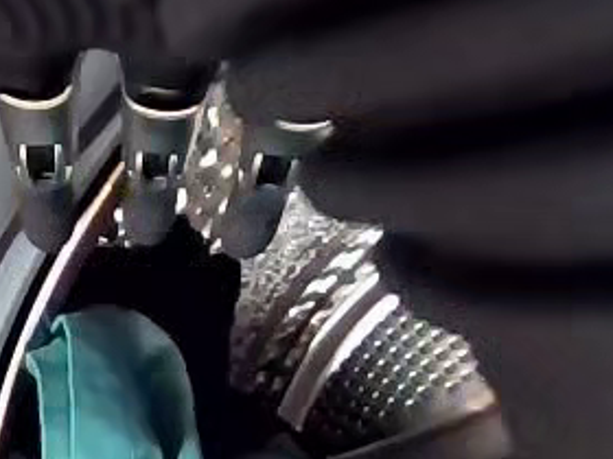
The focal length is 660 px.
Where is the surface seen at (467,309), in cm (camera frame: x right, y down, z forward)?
(1.7, 0.9, 7.6)

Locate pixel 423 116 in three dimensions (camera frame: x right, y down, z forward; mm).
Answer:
(11, -10, 70)

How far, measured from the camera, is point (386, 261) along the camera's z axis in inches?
3.18

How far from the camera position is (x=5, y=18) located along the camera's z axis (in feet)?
0.253

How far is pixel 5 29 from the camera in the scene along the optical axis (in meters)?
0.079

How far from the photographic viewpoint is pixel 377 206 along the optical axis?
0.251ft

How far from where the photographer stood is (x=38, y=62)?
107mm

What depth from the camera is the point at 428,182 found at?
0.236 feet

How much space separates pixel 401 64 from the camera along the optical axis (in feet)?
0.215

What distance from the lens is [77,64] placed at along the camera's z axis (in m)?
0.119

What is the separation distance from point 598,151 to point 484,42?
0.51 inches

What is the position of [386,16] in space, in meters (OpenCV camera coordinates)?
(0.006, -0.018, 0.063)

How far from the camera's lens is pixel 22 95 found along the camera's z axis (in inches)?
4.69

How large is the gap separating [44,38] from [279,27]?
0.033 meters

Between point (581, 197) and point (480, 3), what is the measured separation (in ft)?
0.061
